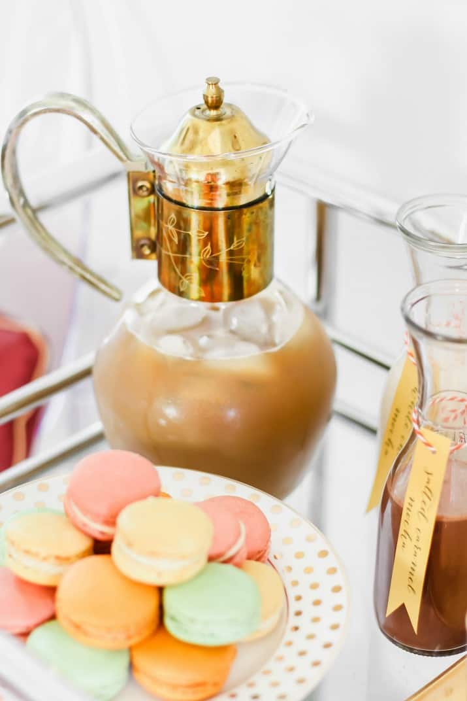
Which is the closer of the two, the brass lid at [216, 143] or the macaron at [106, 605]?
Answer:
the macaron
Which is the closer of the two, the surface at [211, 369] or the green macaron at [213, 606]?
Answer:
the green macaron at [213, 606]
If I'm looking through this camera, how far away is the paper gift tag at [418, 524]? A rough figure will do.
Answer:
approximately 669 millimetres
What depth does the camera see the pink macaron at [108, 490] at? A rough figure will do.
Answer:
approximately 656 millimetres
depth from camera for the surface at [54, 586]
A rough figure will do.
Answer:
approximately 644 millimetres
